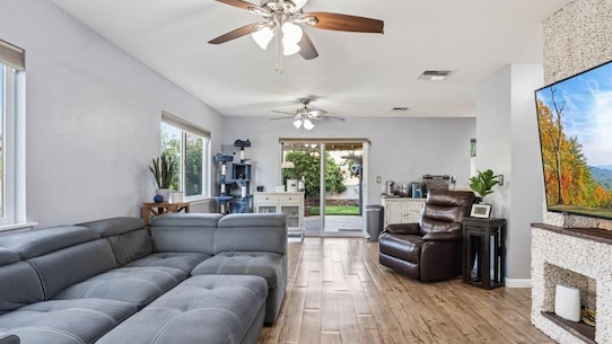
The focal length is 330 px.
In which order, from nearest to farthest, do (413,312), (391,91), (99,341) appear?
(99,341) → (413,312) → (391,91)

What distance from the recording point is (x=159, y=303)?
1.87m

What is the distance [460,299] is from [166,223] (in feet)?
9.98

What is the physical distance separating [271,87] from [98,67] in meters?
2.18

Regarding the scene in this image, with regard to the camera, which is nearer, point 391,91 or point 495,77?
point 495,77

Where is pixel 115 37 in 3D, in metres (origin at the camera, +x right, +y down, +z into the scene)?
(-1.77, -1.25, 3.23)

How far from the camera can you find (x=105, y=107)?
10.7 ft

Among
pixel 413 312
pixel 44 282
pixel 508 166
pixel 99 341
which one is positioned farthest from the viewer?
pixel 508 166

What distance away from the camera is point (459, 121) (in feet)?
22.7

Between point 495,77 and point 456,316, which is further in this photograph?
point 495,77

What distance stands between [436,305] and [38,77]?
3.76 metres

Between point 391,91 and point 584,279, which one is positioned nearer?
point 584,279

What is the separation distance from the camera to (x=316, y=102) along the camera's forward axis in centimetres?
565

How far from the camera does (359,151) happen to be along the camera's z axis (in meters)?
7.19

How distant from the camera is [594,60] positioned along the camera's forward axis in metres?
2.17

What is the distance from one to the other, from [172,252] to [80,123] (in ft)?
4.54

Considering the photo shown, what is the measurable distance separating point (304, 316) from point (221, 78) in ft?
10.4

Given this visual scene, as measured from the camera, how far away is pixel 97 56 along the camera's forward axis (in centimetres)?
315

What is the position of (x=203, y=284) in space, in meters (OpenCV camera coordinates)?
(-0.68, 0.76, 2.24)

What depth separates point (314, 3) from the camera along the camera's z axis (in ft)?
8.17

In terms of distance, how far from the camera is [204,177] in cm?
637

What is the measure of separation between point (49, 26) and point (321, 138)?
5015mm

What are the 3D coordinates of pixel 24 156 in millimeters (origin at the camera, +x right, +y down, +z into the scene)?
(-1942, -107, 2416)
